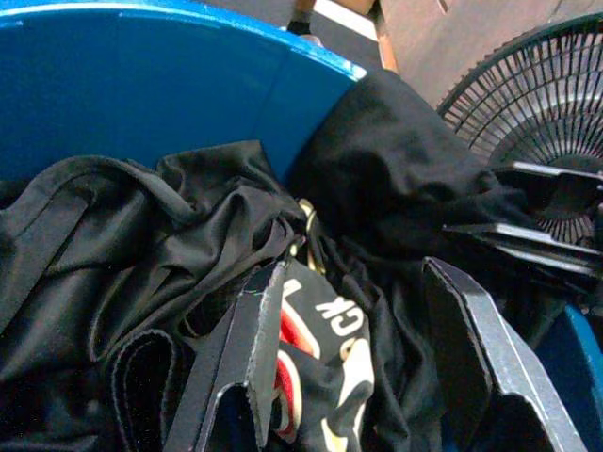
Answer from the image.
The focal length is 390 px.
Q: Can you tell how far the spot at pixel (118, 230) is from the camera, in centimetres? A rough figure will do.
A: 17 centimetres
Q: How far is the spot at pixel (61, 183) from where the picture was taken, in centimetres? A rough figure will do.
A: 16 centimetres
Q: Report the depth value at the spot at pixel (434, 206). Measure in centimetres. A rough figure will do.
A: 23 centimetres
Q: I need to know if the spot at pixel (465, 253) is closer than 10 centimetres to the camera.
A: No
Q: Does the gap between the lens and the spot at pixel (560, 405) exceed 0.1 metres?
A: No
